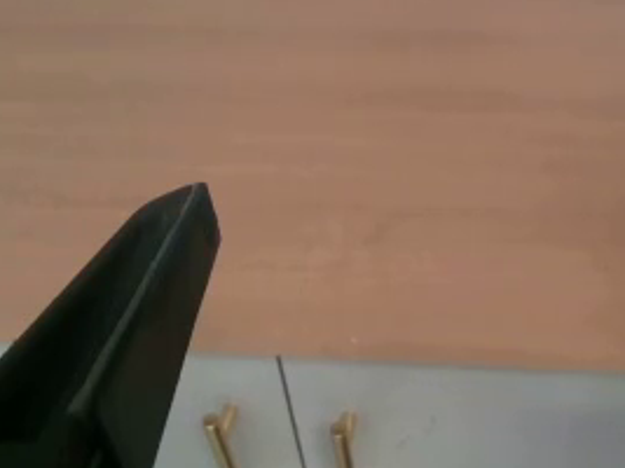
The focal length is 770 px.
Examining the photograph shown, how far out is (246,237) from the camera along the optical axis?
525mm

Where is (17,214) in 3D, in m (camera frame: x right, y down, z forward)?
(-0.199, -0.014, 0.572)

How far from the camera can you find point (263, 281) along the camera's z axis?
0.493 m

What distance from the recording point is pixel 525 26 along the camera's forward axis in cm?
71.7

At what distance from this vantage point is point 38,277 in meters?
0.519

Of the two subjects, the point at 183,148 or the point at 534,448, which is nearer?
the point at 534,448

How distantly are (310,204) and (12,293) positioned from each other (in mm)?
195

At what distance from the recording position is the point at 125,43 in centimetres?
75.4

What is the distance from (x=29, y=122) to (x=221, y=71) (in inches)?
6.30

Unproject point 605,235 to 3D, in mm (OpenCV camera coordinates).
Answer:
(197, 1, 488)

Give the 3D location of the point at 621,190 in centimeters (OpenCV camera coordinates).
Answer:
(22.3, -3.1, 52.2)

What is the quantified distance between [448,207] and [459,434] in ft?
0.510

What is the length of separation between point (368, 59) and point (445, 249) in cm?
26.0

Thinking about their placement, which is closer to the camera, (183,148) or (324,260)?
(324,260)

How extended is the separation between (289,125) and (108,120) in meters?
0.147

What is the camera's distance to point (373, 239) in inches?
20.06

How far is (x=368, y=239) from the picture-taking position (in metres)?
0.510

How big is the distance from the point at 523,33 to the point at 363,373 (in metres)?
0.409

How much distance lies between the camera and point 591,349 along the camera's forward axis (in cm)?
42.2

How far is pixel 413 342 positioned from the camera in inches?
17.44
